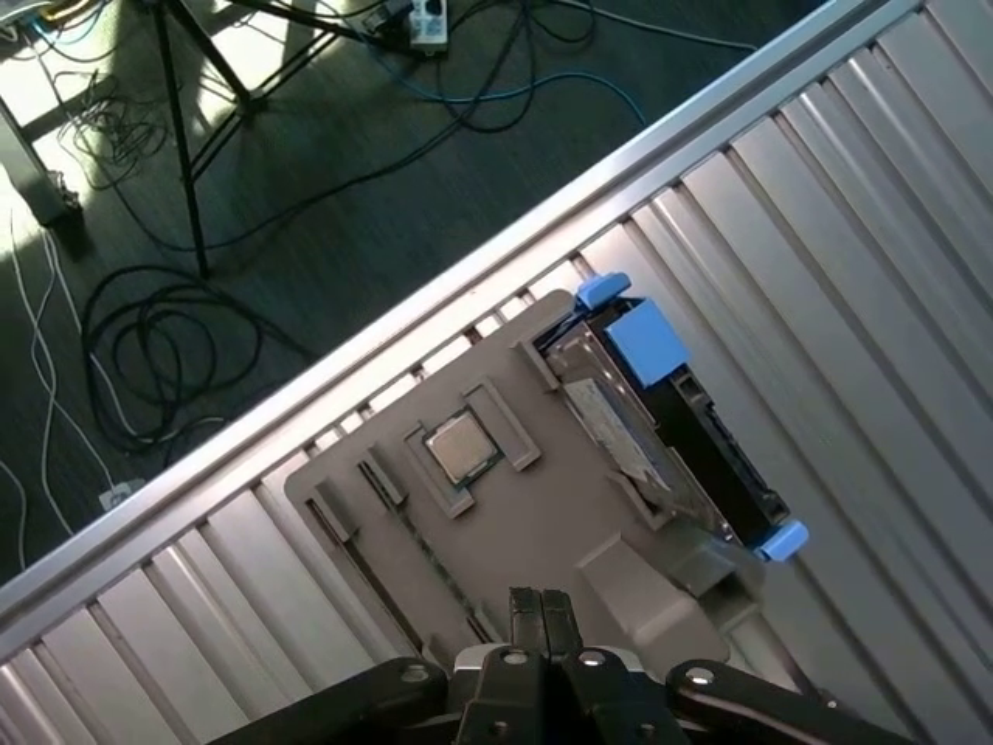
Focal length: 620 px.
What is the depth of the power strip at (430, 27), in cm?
122.4
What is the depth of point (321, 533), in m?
0.34
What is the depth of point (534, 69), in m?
1.24
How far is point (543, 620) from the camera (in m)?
0.14
